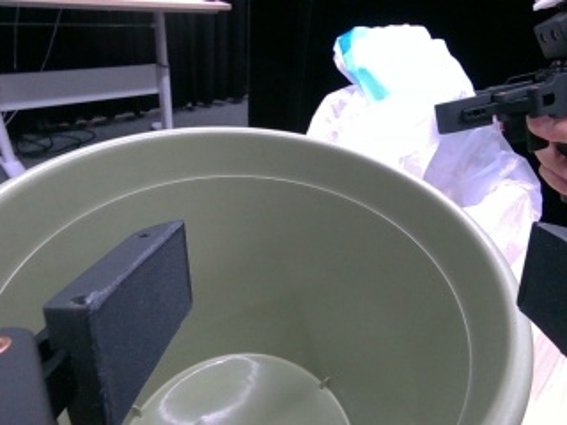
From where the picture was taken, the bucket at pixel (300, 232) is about 0.251 meters away.
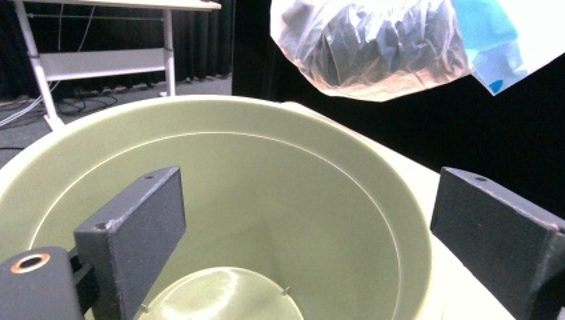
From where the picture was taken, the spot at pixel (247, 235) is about 0.269 meters away.
